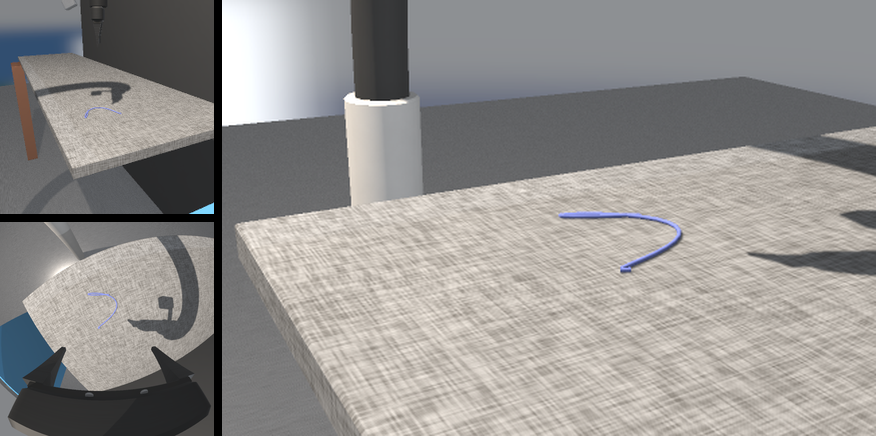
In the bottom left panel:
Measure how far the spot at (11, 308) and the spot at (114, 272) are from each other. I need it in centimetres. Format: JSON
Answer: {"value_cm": 168.4}
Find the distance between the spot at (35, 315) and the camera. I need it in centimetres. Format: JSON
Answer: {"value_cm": 29.5}
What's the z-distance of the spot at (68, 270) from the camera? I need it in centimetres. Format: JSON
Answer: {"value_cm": 25.2}
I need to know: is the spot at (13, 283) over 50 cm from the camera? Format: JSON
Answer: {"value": true}
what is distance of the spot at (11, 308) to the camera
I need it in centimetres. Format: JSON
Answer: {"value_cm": 106.4}
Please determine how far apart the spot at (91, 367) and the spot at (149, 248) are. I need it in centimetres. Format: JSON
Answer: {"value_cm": 48.1}
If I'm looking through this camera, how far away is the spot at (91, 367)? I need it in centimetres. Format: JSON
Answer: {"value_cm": 39.8}
